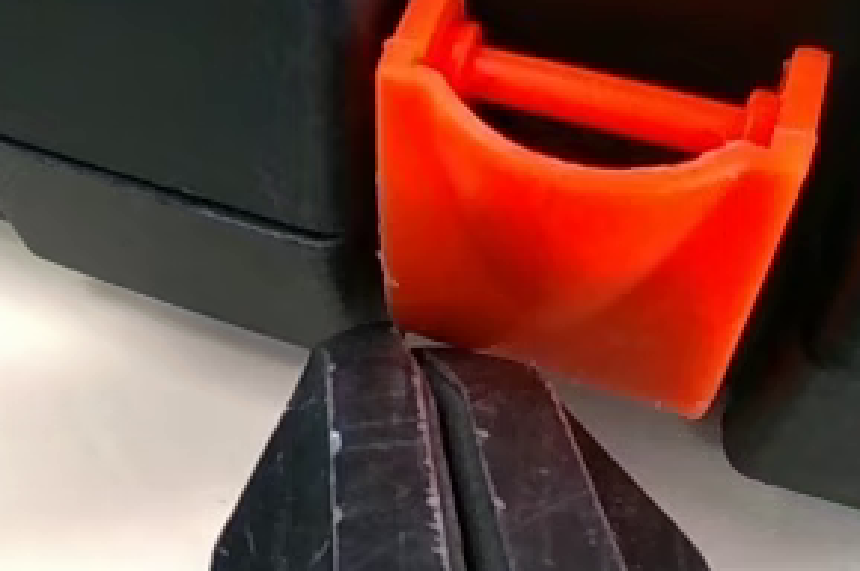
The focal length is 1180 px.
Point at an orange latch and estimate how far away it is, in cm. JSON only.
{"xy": [599, 275], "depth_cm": 7.9}
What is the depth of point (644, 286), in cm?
7.8
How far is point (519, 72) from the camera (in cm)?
7.7
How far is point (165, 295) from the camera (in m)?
0.121
